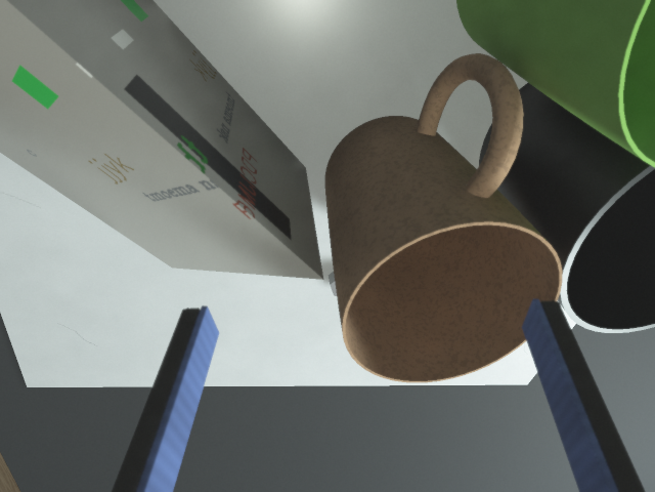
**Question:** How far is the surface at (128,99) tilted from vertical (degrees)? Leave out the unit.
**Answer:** 2

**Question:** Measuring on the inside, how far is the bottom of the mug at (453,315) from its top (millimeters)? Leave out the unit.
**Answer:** 105

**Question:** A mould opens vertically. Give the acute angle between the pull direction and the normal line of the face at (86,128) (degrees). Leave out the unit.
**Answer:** 41

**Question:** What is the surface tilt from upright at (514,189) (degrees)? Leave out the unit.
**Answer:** 3

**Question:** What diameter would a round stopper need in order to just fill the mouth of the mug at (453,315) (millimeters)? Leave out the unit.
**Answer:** 87

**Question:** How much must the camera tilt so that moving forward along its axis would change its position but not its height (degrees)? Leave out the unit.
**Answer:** 52

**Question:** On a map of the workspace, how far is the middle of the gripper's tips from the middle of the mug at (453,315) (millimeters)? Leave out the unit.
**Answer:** 63

